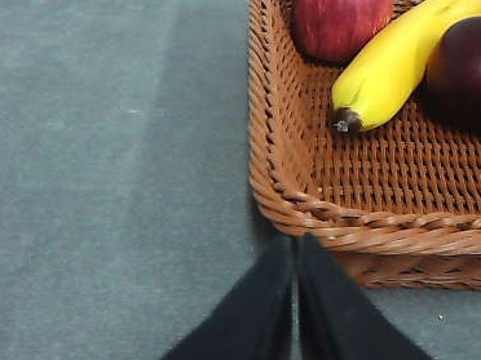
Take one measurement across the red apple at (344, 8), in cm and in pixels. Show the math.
True size ≈ 6.7 cm
Edge pixels: (292, 8), (392, 8)
Apparent size = 392 - 292 = 100 px
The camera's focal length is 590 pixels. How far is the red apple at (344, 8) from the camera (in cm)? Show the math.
Depth = focal length * true size / apparent size = 590 * 6.7 / 100 = 39.5 cm
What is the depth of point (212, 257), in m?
0.272
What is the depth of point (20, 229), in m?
0.277
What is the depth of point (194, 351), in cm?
7.9
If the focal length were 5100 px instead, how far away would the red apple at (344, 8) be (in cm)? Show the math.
Depth = focal length * true size / apparent size = 5100 * 6.7 / 100 = 341.7 cm
